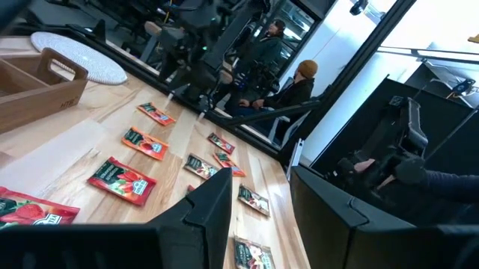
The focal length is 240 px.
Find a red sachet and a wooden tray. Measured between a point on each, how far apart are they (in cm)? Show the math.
Red sachet: pixel (117, 178), depth ≈ 32.5 cm
Wooden tray: pixel (37, 93), depth ≈ 30.2 cm
Gap in the image plane ≈ 14.3 cm
Depth gap = 32.5 − 30.2 = 2.3 cm
Distance = √(gap in the image plane² + depth gap²) = √(14.3² + 2.3²) = 14.5 cm
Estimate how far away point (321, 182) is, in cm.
8.6
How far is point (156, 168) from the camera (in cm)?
40.2
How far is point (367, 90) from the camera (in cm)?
332.0
